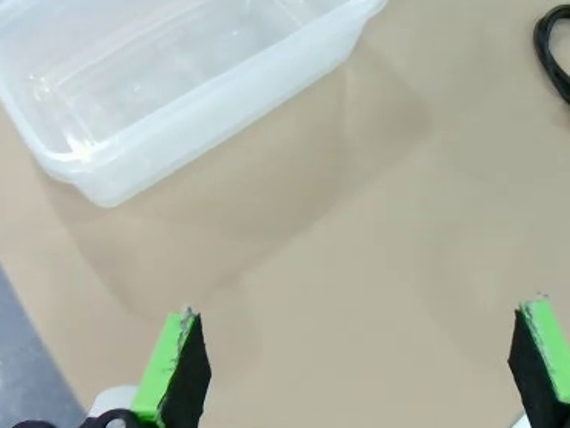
Prompt: distance camera pixel (409, 55)
Answer in centimetres. No need to be exact. Write numbers in words.
Response: Fifty-five centimetres.

Prompt: Roughly how far is pixel (62, 46) from pixel (409, 55) in the actual scene (centimetres)? No need to be exact. Write numbers in words.
Response: Thirty-five centimetres.

Prompt: how far is pixel (193, 382) from pixel (206, 13) in real life
Answer in centimetres. No need to be exact. Write numbers in words.
Response: Forty-eight centimetres.

Prompt: Checking: how far is pixel (193, 382) from my camera right now (centimetres)? No need to be exact. Write numbers in words.
Response: Thirteen centimetres.

Prompt: What's the difference between how far pixel (206, 13) is and how far pixel (131, 184) is from the camera (centimetres)? No need to be exact. Write numbers in words.
Response: Ten centimetres.

Prompt: Tell me the distance from the viewpoint to pixel (62, 46). Answer in centimetres. No need to be exact. Write numbers in words.
Response: Forty-nine centimetres.

Prompt: Checking: how far is pixel (189, 243) from my camera right now (centimetres)? No need to be exact. Write numbers in words.
Response: Forty-six centimetres.

Prompt: Straight-line distance, pixel (131, 184) to pixel (189, 243) (centimetres)? No need to be exact. Write numbers in words.
Response: Seven centimetres.

